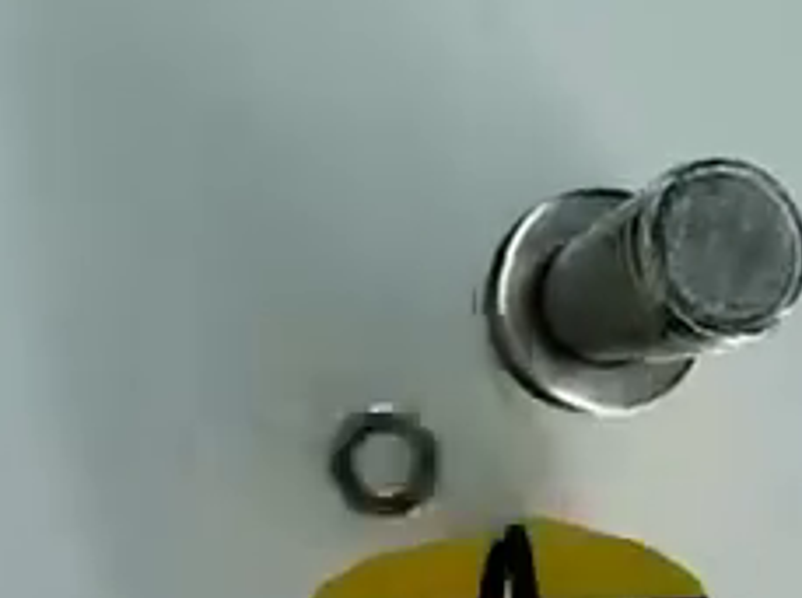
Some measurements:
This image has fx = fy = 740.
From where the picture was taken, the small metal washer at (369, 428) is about 12.2cm away.
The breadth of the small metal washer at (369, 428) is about 1.8cm.
